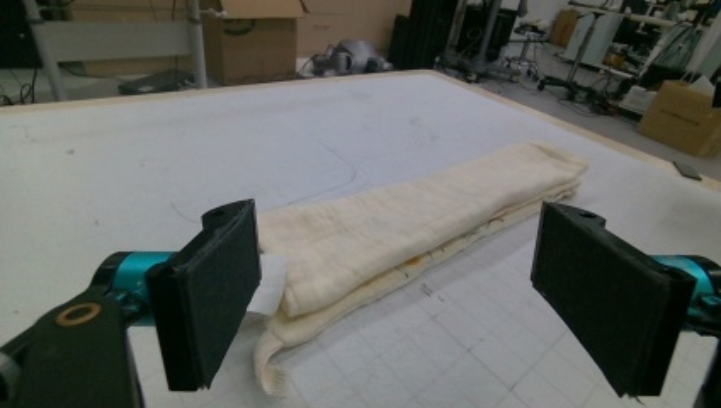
Q: Which one is more in the foreground, the spot at (x=658, y=140) or the spot at (x=585, y=94)?
A: the spot at (x=658, y=140)
Q: Compute the depth of the spot at (x=686, y=56) in camera coordinates. I need it in m.
A: ~3.02 metres
Q: Distance from camera: which is greater, the spot at (x=90, y=153) or the spot at (x=618, y=84)?
A: the spot at (x=618, y=84)
Q: Please tell me the depth of the spot at (x=339, y=191) as seen from the camera. I need it in m.
A: ~0.29 metres
Q: Depth reading at the spot at (x=670, y=284) in m?
A: ~0.06 metres
Q: How far is it from the spot at (x=90, y=153) over to the spot at (x=658, y=140) in m?
A: ~3.25 metres
